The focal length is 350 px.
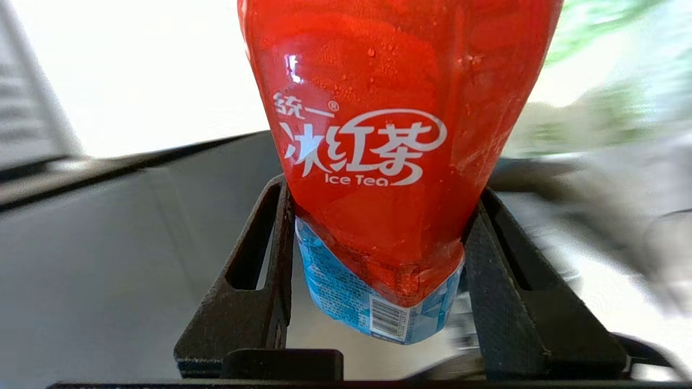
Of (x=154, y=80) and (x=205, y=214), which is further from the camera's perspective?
(x=205, y=214)

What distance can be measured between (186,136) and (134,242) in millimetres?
268

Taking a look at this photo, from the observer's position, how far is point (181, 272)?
78.7 centimetres

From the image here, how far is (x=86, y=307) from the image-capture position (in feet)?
2.064

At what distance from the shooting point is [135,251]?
706 mm

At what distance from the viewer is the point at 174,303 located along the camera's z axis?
2.530 feet

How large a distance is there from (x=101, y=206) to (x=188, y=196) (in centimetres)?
17.8

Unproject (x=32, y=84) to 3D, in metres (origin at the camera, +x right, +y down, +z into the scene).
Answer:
(-0.644, -0.230, 0.713)

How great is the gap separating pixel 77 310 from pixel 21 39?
0.551m

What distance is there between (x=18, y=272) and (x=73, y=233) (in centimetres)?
9.2

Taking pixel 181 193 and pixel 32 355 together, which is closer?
pixel 32 355

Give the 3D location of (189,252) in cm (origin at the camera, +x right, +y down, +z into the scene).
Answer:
(-36.3, 12.6, 80.5)

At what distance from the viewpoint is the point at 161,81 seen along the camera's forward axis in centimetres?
59.6

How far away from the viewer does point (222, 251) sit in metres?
0.875

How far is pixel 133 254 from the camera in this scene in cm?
70.4

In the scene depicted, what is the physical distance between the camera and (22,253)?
0.563 meters

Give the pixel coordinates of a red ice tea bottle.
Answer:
(389, 108)
